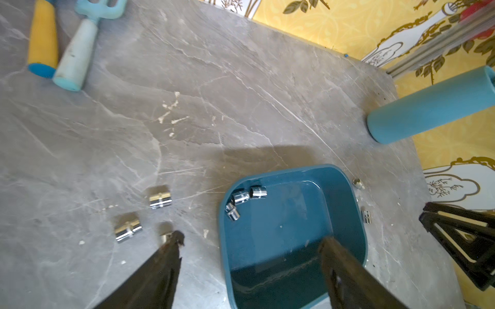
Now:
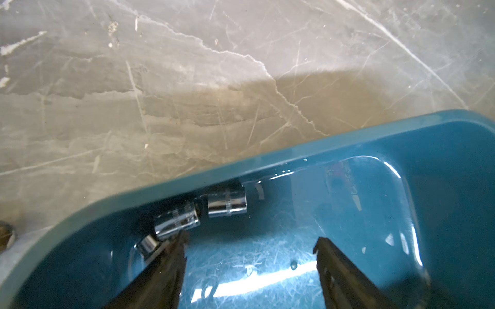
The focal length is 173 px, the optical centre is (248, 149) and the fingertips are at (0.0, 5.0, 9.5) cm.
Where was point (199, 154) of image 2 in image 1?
[244, 173]
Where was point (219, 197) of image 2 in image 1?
[256, 189]
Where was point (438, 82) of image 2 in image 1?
[334, 154]
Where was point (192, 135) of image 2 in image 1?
[242, 165]
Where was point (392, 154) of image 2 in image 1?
[317, 180]
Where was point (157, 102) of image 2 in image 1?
[229, 149]
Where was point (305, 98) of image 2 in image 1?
[284, 155]
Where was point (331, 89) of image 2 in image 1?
[294, 152]
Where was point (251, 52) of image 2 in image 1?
[264, 134]
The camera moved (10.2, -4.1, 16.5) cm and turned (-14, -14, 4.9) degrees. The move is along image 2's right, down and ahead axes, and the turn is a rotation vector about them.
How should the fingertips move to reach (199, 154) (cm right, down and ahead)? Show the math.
Same point in image 1: (244, 173)
Lens distortion: small
Corrected for the turn = (244, 173) rotated by (14, 14, -4.9) degrees = (287, 129)
Parallax in x = 287 − 199 = 88 px
Pixels from centre = 287 − 248 = 39 px
Depth = (focal length × move right − pixels from centre × move ahead) / parallax = (173 × 10.2 − 39 × 16.5) / 88 = (1764.6 − 643.5) / 88 = 1121.1 / 88 = 12.7 cm
Right of the camera = (x − centre x) × depth / focal length = (199 − 248) × 12.7 / 173 = -3.6 cm
Down from the camera = (y − centre y) × depth / focal length = (154 − 149) × 12.7 / 173 = 0.4 cm
From the fingertips = (right, down, depth) − fingertips = (-3.6, 0.4, 12.7) − (0.0, 5.0, 9.5) = (-3.6, -4.6, 3.2) cm
Would the fingertips close on that exact spot? no
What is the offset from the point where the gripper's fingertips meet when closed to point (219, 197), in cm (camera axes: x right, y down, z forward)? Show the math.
Same point in image 1: (256, 189)
Lens distortion: small
Corrected for the turn = (256, 189) rotated by (14, 14, -4.9) degrees = (301, 144)
Parallax in x = 301 − 219 = 82 px
Pixels from centre = 301 − 248 = 53 px
Depth = (focal length × move right − pixels from centre × move ahead) / parallax = (173 × 10.2 − 53 × 16.5) / 82 = (1764.6 − 874.5) / 82 = 890.1 / 82 = 10.9 cm
Right of the camera ≈ -1.8 cm
Down from the camera ≈ 2.8 cm
From the fingertips = (right, down, depth) − fingertips = (-1.8, 2.8, 10.9) − (0.0, 5.0, 9.5) = (-1.8, -2.2, 1.4) cm
Would the fingertips close on that exact spot? no
